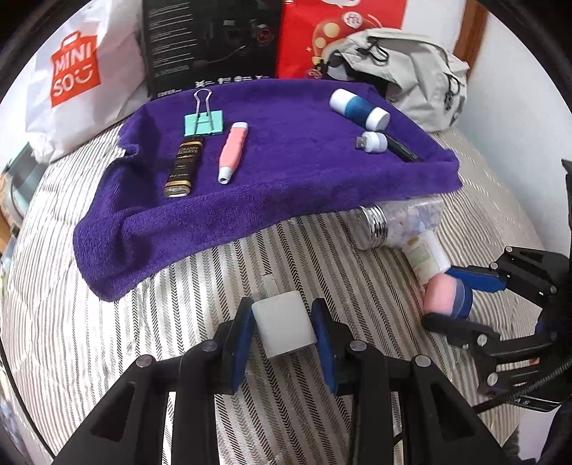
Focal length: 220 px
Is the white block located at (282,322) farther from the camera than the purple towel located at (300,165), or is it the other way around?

the purple towel

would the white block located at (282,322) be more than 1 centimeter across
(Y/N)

Y

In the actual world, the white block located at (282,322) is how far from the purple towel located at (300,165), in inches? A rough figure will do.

6 inches

